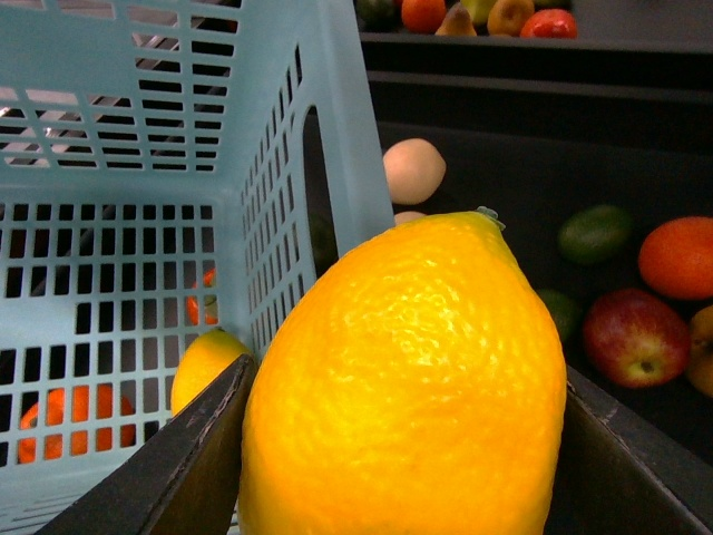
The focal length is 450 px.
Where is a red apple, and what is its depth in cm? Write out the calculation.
Location: (637, 339)
Endpoints: (602, 373), (668, 306)
Apparent size = √((668 − 602)² + (373 − 306)²) = 94 px
Actual size ≈ 7.5 cm
Distance = focal length × actual size ÷ apparent size = 450 × 7.5 ÷ 94 = 35.9 cm
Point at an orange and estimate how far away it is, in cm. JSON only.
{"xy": [404, 411], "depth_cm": 6.8}
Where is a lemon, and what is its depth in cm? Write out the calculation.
Location: (216, 348)
Endpoints: (172, 387), (234, 337)
Apparent size = √((234 − 172)² + (387 − 337)²) = 80 px
Actual size ≈ 4.9 cm
Distance = focal length × actual size ÷ apparent size = 450 × 4.9 ÷ 80 = 27.6 cm
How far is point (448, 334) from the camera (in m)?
0.071
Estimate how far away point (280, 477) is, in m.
0.070
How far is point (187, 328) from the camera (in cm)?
30.9
